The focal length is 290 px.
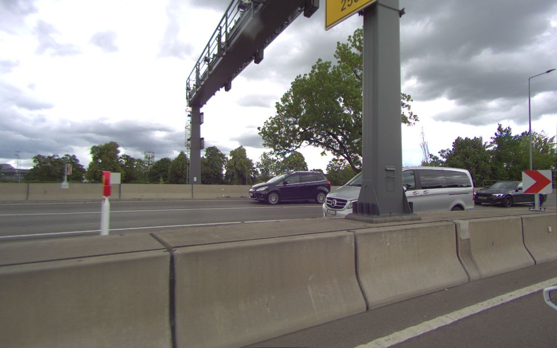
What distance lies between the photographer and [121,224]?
7690 mm

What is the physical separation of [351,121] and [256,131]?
9324mm

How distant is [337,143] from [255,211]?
18.9m

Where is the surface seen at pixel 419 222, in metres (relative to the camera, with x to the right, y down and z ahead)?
(1.94, 0.63, 4.01)

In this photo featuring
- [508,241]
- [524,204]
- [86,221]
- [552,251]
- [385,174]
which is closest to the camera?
[385,174]

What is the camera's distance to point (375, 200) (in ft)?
13.9

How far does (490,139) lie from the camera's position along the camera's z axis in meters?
35.3

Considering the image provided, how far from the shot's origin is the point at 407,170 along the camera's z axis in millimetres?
8554

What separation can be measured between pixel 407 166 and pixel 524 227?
377cm

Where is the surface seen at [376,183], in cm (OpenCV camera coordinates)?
(142, 10, 425)

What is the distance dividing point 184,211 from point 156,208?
145cm

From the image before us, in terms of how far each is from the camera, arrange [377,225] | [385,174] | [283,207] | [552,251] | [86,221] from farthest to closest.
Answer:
[283,207]
[86,221]
[552,251]
[385,174]
[377,225]

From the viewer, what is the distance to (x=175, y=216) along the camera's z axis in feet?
29.8

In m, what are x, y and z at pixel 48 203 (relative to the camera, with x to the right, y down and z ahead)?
(-9.46, 1.07, 11.63)

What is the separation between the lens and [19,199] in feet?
39.0

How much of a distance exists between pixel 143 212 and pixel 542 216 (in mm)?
10909

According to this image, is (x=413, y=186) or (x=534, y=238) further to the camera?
(x=413, y=186)

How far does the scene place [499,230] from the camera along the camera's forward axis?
494 cm

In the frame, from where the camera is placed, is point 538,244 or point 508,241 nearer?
point 508,241

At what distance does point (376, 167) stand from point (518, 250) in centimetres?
321

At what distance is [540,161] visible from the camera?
33.5 m

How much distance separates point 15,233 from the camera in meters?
6.24
